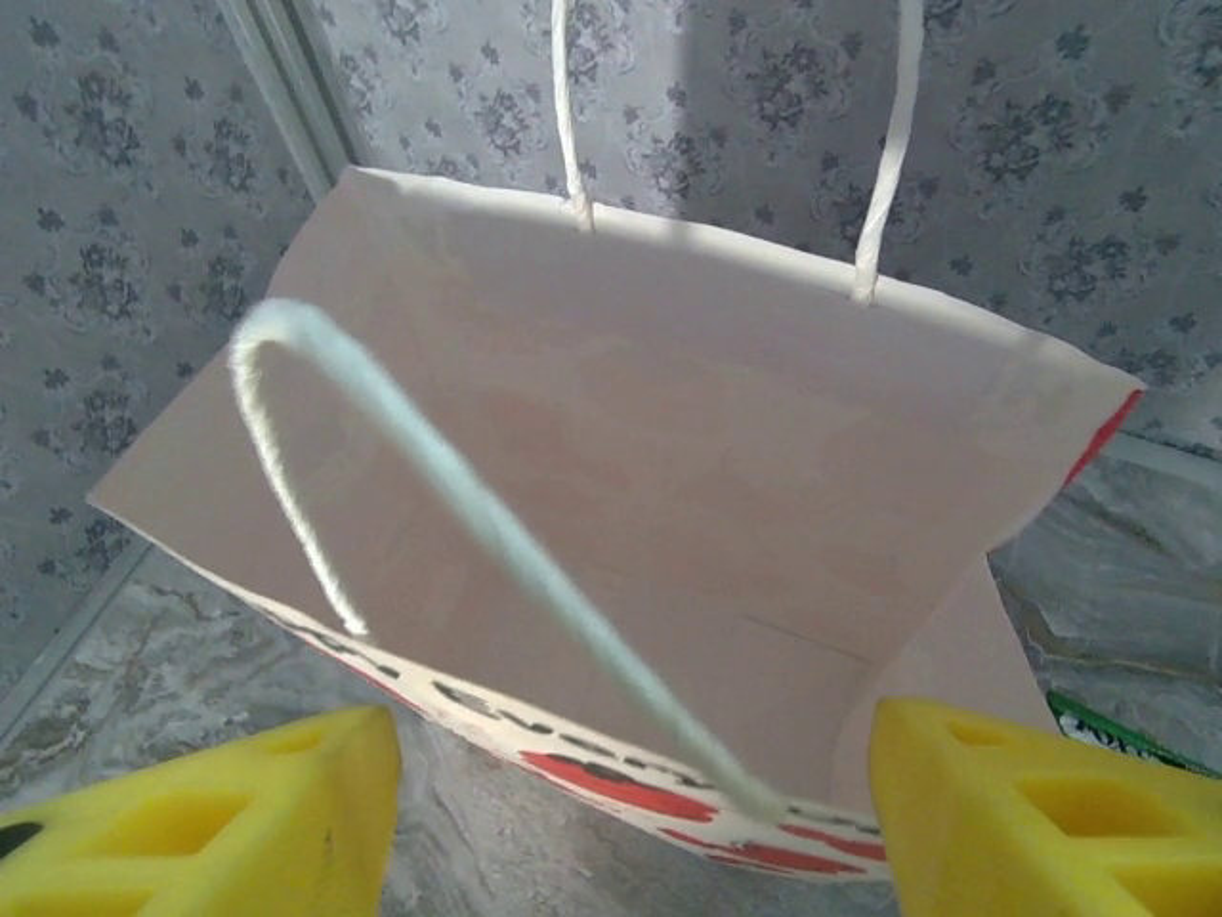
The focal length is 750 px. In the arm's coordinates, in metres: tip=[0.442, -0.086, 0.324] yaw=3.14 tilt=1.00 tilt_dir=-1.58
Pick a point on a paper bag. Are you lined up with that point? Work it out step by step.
Paper bag: pixel (778, 469)
Going straight down, the gripper lands at: (631, 875)
Error right in the picture ≈ 0.054 m
Error up in the picture ≈ 0.121 m
Picture right, in the arm's axes = (cos(yaw), sin(yaw)) = (cos(3.14), sin(3.14)) = (-1.000, 0.002)
Picture up, in the arm's axes = (-sin(yaw), cos(yaw)) = (-0.002, -1.000)
Move = error right * picture right + error up * picture up = 0.054 * (-1.000, 0.002) + 0.121 * (-0.002, -1.000) = (-0.054, -0.121) m
Target = tip + move = (0.442, -0.086) + (-0.054, -0.121) = (0.388, -0.207) m
Distance to move = sqrt((-0.054)^2 + (-0.121)^2) = 0.133 m
Lined up (within 0.02 m)? 0.133 >= 0.02, so no
